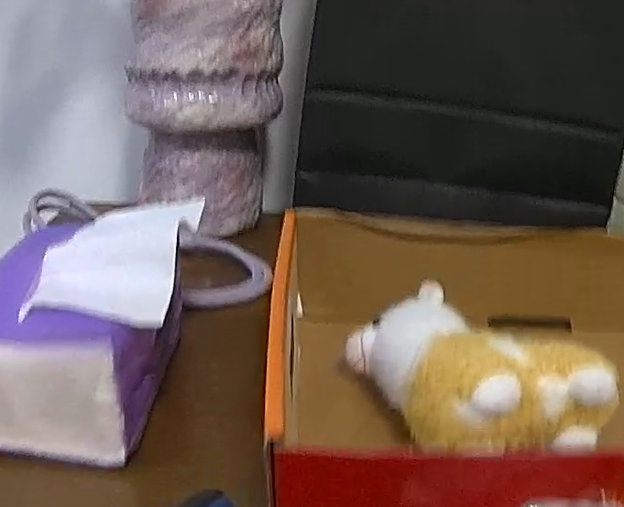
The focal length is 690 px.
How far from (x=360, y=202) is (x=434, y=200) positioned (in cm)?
5.9

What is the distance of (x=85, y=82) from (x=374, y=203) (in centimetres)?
32.8

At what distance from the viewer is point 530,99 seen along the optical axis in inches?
19.78

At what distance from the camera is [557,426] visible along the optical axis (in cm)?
29.1

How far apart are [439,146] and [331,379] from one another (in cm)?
23.0

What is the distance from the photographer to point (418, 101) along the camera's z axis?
0.517m

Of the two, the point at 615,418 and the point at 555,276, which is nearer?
the point at 615,418

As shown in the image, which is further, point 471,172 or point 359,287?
point 471,172

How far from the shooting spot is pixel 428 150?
0.528m

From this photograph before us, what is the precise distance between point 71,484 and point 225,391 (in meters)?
0.104

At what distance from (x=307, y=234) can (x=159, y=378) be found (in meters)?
0.129

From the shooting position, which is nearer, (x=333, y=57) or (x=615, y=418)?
(x=615, y=418)

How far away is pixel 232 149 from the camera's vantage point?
0.560 meters

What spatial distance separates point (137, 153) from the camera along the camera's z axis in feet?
2.193

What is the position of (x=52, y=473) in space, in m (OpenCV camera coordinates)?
(-0.126, 0.098, 0.295)

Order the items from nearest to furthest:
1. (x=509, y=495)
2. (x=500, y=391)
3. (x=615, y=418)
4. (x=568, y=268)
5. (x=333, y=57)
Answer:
1. (x=509, y=495)
2. (x=500, y=391)
3. (x=615, y=418)
4. (x=568, y=268)
5. (x=333, y=57)

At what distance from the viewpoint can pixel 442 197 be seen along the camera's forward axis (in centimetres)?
53.7

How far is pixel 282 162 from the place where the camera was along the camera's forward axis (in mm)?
635

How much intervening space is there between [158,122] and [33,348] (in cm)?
28.5

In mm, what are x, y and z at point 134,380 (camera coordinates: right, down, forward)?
(-83, 56, 305)

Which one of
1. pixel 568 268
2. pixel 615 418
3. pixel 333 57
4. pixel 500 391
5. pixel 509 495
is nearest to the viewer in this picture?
pixel 509 495

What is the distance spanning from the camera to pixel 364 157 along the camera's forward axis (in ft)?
1.751

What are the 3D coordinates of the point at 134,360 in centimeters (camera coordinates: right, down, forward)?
(-8.3, 4.7, 30.5)
